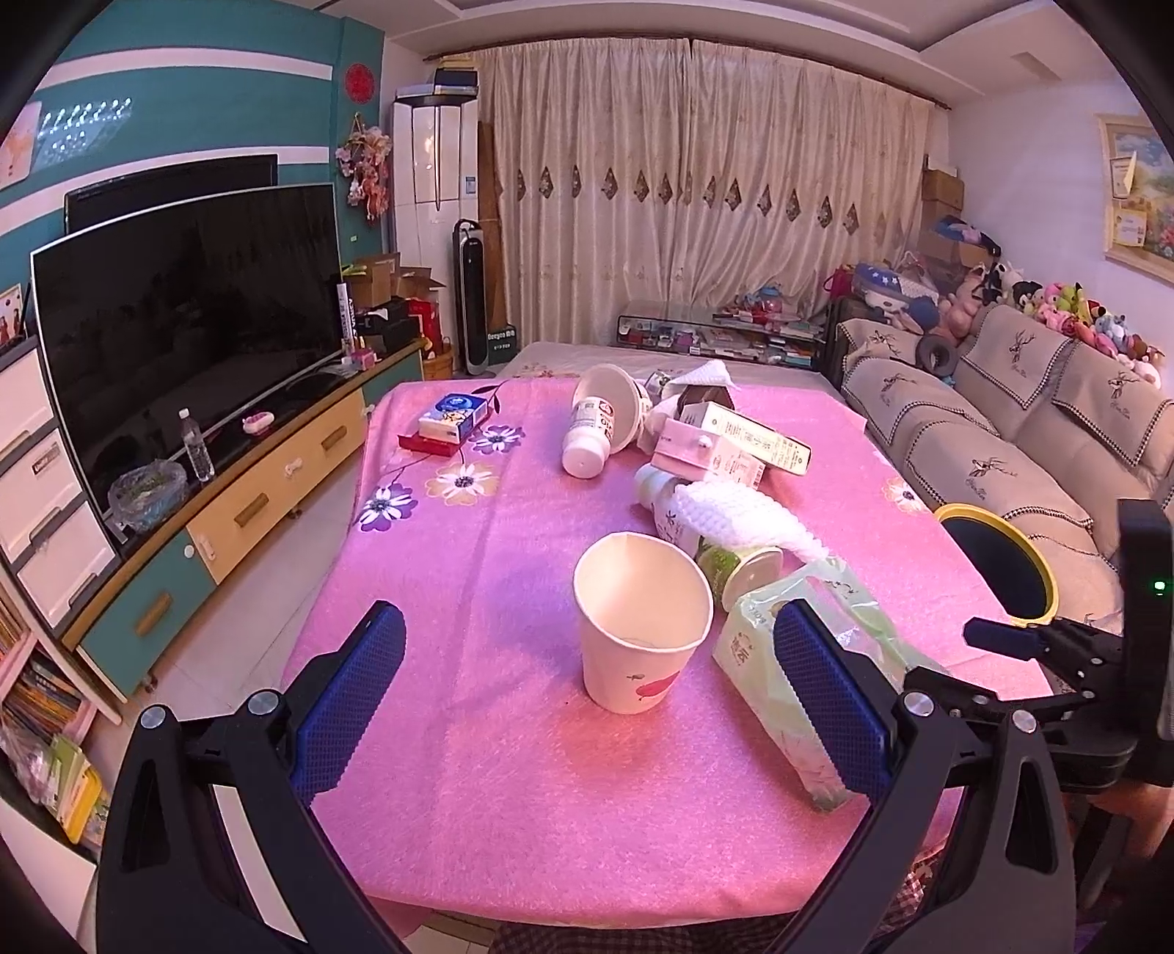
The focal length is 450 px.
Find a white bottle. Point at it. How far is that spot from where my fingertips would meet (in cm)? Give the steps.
Where the fingertips would meet: pixel (582, 601), depth ≈ 13.1 cm
White bottle: pixel (593, 419), depth ≈ 43.6 cm
Ahead = object depth - fingertip depth = 43.6 - 13.1 = 30.5 cm
Right of the fingertips ≈ 1.0 cm
Down from the fingertips ≈ -9.7 cm
Total distance = √(ahead² + right² + down²) = √(30.5² + 1.0² + (-9.7)²) = 32.0 cm
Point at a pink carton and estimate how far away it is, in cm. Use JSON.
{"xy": [687, 452], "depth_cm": 31.8}
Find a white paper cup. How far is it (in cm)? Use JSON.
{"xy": [646, 604], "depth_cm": 25.3}
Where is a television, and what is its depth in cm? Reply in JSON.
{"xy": [218, 306], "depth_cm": 112.2}
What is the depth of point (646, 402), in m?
0.451
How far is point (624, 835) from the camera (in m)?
0.173
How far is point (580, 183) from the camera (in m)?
2.384
